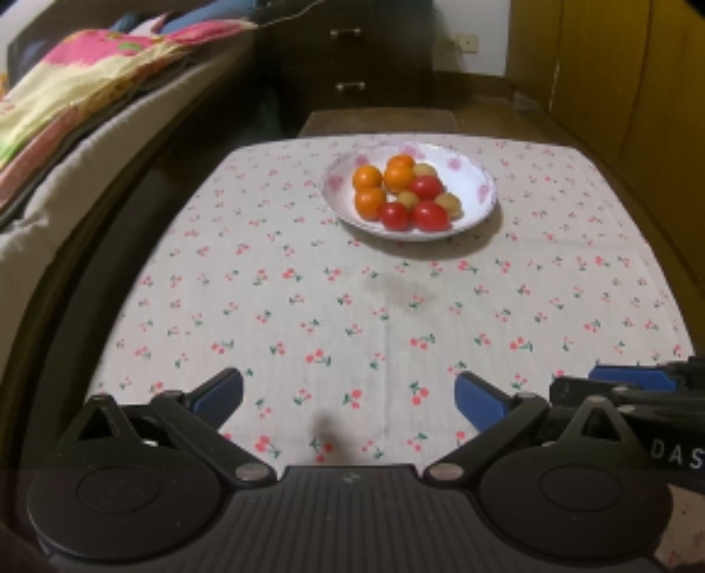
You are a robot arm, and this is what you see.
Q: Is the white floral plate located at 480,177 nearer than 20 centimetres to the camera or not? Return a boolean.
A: False
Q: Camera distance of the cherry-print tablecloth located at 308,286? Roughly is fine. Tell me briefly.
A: Estimated at 29 centimetres.
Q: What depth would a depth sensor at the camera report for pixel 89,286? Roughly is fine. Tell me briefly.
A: The camera is 26 centimetres from pixel 89,286.
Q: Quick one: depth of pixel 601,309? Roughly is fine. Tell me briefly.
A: 25 centimetres.
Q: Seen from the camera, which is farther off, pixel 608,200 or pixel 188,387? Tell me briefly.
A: That would be pixel 608,200.
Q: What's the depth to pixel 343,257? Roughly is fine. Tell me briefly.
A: Its depth is about 31 centimetres.
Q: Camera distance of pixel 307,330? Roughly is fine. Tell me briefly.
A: It's 26 centimetres away.
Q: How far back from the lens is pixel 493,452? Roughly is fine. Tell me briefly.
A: The camera is 7 centimetres from pixel 493,452.
